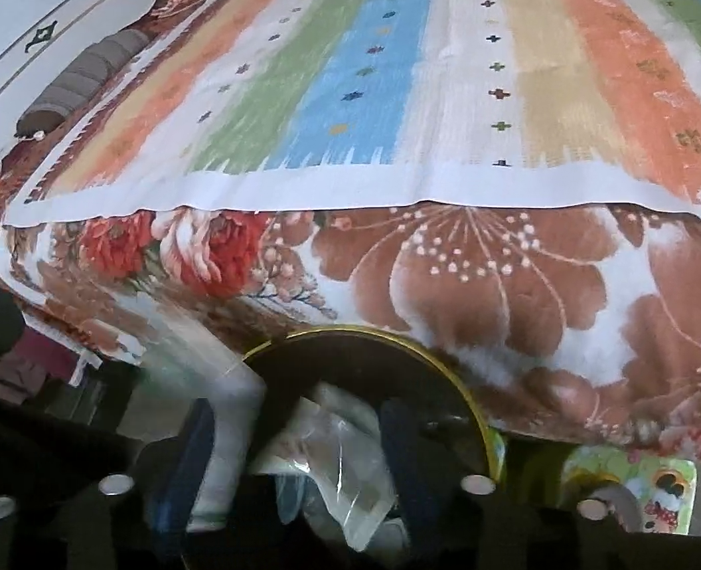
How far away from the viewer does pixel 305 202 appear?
0.31 meters

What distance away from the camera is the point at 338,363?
0.33 m

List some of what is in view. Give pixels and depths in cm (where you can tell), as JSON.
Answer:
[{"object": "white box", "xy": [228, 440]}, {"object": "clear plastic wrapper", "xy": [340, 474]}, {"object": "colourful mat", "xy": [659, 493]}, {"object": "bin", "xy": [467, 400], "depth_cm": 25.6}]

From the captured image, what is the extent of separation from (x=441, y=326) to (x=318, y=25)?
505 mm

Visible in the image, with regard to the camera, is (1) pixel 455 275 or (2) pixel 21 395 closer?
(1) pixel 455 275

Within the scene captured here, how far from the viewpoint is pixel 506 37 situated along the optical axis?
385 mm

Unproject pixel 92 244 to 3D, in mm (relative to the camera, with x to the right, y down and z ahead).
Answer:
(-294, -51, 401)

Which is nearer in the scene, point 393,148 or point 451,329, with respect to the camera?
point 451,329

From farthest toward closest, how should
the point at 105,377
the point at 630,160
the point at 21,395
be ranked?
the point at 105,377 → the point at 21,395 → the point at 630,160

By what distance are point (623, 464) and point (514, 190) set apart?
39.3cm

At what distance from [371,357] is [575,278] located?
0.17 m

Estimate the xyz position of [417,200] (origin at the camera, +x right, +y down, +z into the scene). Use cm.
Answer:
(4.7, -5.8, 27.6)

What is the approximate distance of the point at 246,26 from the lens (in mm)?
634

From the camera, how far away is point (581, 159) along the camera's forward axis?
250mm

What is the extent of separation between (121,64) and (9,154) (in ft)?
1.18

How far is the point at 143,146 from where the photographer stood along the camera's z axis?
45.7 cm

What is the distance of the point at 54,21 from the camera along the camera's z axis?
2.659 feet

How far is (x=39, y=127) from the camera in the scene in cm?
69.8
